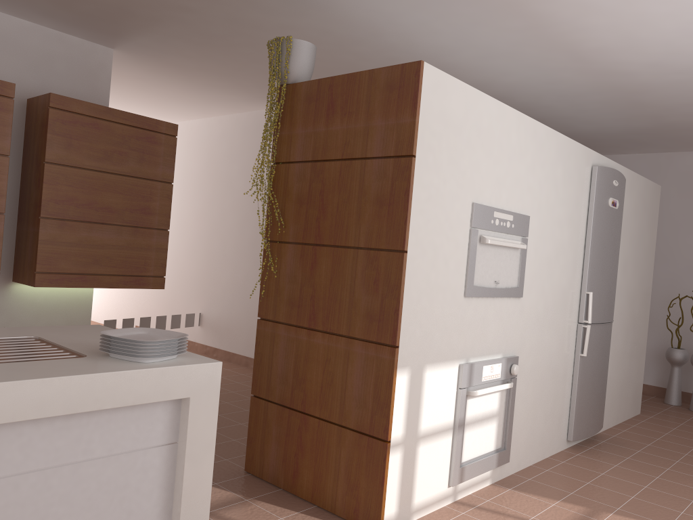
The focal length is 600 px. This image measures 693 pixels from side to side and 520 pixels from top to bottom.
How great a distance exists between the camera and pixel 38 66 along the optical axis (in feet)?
13.0

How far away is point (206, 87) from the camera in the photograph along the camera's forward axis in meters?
5.16

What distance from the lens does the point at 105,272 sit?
13.2 ft

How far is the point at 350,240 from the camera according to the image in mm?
2704

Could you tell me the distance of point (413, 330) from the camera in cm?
259

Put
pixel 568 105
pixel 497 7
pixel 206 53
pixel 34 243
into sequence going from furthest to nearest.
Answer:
pixel 568 105 > pixel 206 53 > pixel 34 243 > pixel 497 7

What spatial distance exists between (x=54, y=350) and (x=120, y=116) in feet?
8.45

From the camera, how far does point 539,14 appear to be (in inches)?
123

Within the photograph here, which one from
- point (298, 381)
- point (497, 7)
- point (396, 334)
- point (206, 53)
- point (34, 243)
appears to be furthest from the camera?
point (206, 53)

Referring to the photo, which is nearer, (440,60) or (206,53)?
(440,60)

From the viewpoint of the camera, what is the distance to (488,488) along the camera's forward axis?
10.4 feet

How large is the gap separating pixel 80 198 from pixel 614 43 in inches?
133

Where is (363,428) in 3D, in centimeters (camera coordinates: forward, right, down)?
(260, 7, 73)

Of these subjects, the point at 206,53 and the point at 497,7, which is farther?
the point at 206,53

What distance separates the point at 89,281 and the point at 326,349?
6.58 ft

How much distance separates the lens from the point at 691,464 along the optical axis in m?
3.90

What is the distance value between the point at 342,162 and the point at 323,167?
12 cm

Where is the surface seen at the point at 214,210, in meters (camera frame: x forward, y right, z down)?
(6.27, -1.38, -0.51)

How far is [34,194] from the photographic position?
376cm

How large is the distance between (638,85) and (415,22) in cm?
180

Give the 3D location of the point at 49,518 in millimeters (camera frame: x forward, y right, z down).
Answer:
(1551, -767, 667)

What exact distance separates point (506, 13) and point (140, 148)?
8.30 ft

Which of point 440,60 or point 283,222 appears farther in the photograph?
point 440,60
